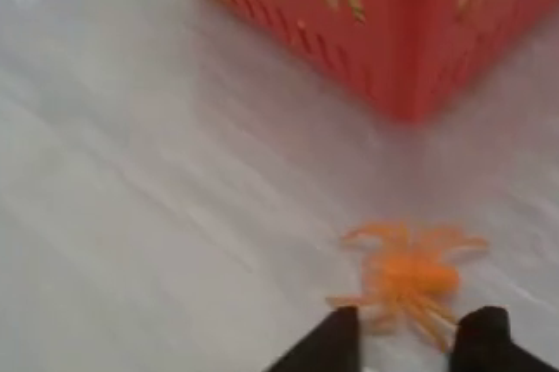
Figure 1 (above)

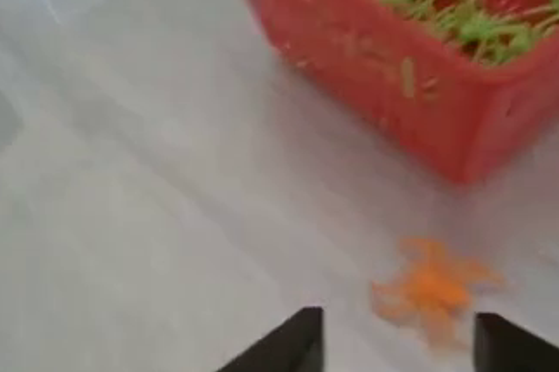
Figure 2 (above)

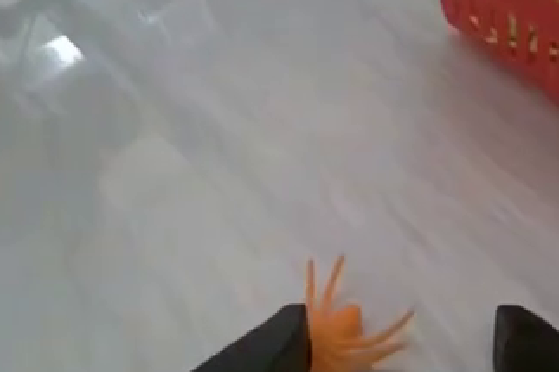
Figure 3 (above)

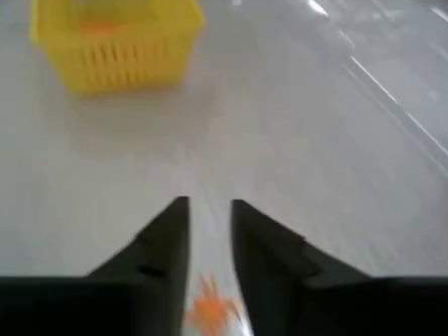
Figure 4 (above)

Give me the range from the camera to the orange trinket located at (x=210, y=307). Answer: 167 mm
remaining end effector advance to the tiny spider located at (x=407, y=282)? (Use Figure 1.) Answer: 10 mm
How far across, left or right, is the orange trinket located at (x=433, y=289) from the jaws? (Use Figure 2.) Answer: Right 11 mm
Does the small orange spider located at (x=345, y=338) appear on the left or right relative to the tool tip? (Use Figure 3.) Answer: Left
